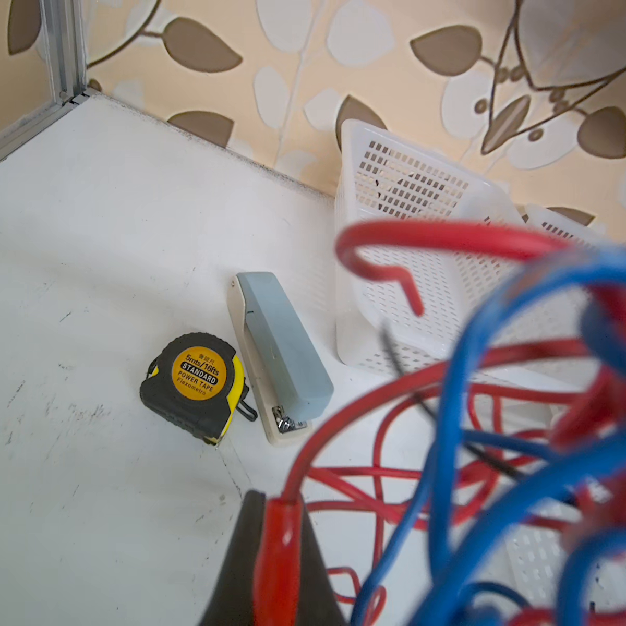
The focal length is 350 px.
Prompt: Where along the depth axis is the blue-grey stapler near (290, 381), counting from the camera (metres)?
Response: 0.256 m.

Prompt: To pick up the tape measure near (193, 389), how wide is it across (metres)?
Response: 0.095 m.

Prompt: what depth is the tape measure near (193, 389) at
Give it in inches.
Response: 10.1 in.

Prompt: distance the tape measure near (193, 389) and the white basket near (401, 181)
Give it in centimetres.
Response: 42.9 cm.

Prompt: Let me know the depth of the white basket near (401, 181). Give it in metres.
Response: 0.516 m.

